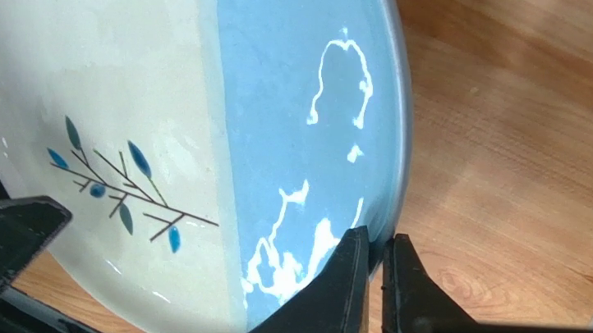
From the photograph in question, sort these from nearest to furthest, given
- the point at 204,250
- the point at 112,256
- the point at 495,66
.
the point at 495,66 < the point at 204,250 < the point at 112,256

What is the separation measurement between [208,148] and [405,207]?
0.08 metres

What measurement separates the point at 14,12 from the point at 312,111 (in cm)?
12.8

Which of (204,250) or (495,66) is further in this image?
(204,250)

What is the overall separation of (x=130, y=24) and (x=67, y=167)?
2.88 inches

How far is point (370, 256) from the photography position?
128mm

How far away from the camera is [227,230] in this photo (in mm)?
212

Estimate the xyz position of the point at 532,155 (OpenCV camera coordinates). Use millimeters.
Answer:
(82, -4, 174)

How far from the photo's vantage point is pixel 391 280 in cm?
10.3

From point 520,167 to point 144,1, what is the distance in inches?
5.64

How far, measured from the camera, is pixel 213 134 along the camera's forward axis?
0.20 meters

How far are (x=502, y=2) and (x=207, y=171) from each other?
120mm

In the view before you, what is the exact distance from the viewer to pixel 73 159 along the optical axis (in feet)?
0.77

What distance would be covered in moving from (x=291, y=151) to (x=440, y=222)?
6.8 cm

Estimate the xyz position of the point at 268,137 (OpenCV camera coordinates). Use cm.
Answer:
(-0.9, -1.0, 18.6)

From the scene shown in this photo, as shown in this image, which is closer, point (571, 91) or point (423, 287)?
point (423, 287)

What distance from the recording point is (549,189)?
0.18m

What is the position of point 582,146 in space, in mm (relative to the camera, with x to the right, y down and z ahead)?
(96, -7, 165)

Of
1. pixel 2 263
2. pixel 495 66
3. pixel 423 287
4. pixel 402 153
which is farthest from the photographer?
pixel 2 263

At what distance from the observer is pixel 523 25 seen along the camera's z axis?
155 millimetres

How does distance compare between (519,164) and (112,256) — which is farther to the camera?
(112,256)

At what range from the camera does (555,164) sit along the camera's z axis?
17.2 cm

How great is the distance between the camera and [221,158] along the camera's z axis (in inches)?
7.94
